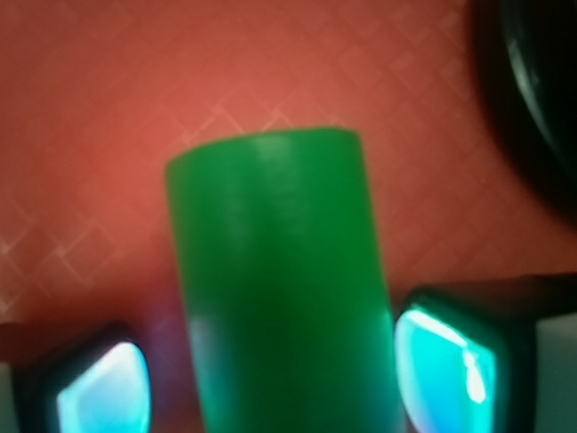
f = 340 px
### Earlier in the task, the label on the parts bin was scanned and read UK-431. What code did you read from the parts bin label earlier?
The parts bin label read UK-431.

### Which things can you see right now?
A green object, a dark rounded object, gripper fingers and a red surface

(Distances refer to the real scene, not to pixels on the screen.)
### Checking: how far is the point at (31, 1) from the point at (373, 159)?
~10.4cm

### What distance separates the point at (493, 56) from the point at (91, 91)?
~11.7cm

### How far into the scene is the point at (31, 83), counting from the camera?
~8.1cm

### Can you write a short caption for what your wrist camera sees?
A smooth green object sits between the gripper's fingertips above a red patterned surface.

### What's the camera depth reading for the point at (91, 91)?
~8.3cm

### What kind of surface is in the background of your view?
A red surface with a woven-look pattern

